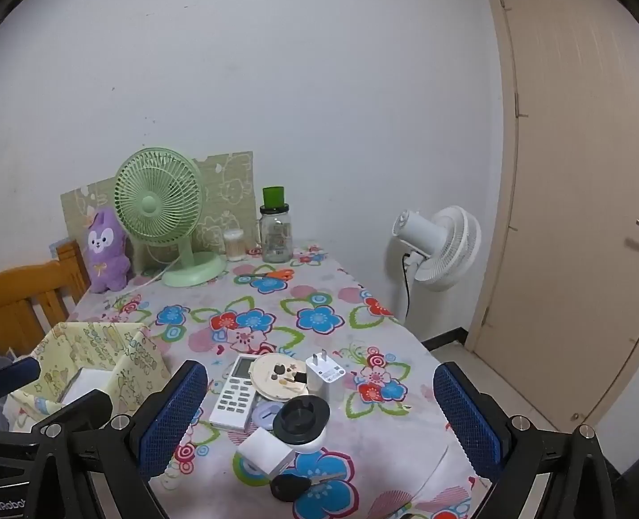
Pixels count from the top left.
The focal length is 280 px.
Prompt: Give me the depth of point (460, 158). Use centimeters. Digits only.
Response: 93.6

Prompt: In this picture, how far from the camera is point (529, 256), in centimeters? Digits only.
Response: 92.6

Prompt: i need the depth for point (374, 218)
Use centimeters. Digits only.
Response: 90.7

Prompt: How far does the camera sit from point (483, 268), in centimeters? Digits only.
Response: 119.5

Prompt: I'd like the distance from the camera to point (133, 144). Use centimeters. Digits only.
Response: 56.4

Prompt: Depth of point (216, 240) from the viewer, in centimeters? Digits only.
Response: 75.1

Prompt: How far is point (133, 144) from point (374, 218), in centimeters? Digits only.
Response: 77.7

